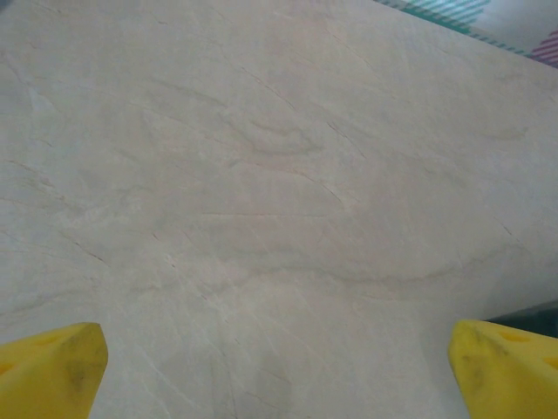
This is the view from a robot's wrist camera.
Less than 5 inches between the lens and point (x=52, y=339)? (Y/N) Y
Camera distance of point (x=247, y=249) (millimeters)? Maybe 267 millimeters.
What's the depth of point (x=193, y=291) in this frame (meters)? About 0.248 meters.
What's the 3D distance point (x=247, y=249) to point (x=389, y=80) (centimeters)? Somewhere around 24.4 centimeters.
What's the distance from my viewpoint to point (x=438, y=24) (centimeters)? About 44.0 centimeters.
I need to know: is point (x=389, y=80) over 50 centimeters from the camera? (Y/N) N
